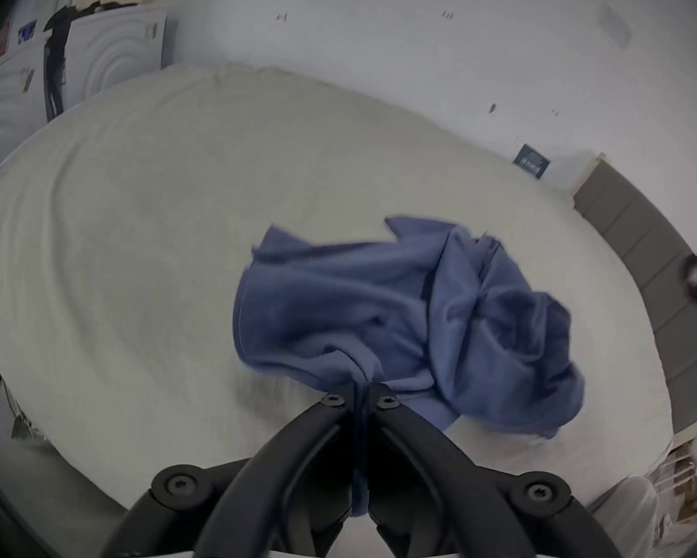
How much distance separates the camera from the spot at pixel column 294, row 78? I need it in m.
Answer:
0.740 metres.
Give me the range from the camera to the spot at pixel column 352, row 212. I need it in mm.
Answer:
296 millimetres.
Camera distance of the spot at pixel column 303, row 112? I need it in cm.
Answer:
47.9 centimetres.
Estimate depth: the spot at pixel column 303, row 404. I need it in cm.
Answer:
16.4 centimetres.
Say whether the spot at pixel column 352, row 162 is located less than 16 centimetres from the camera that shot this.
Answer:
No.
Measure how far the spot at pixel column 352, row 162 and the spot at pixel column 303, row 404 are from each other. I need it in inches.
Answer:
13.8 inches.
